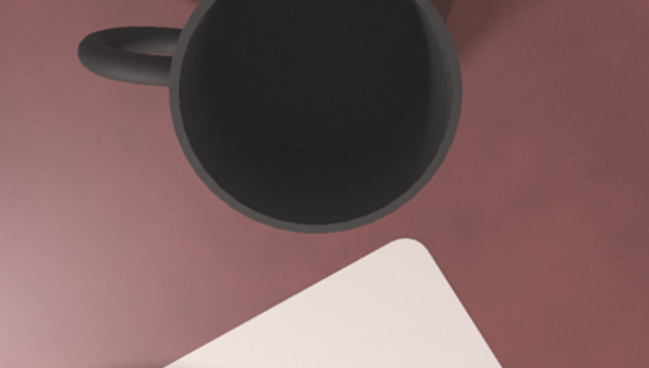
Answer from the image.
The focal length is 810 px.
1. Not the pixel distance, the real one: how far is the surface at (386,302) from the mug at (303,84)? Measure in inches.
4
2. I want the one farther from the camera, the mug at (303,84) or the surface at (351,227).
mug at (303,84)
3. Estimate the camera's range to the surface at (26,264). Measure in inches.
14
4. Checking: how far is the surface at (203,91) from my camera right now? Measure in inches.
11
